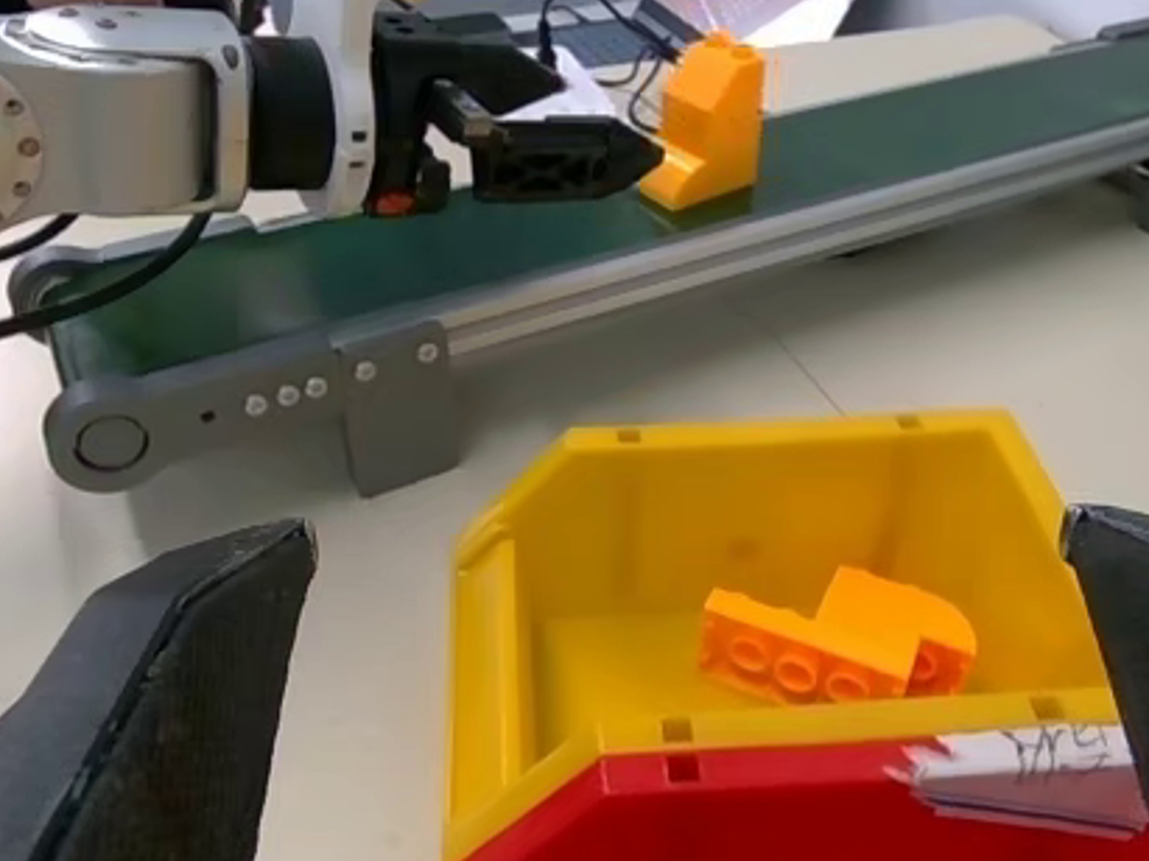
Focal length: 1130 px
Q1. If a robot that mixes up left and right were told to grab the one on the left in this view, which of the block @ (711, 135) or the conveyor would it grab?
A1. the block

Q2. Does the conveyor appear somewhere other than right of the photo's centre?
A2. yes

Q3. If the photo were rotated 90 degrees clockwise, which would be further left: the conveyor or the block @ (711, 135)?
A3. the conveyor

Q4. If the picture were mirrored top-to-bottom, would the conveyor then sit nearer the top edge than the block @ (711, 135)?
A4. yes

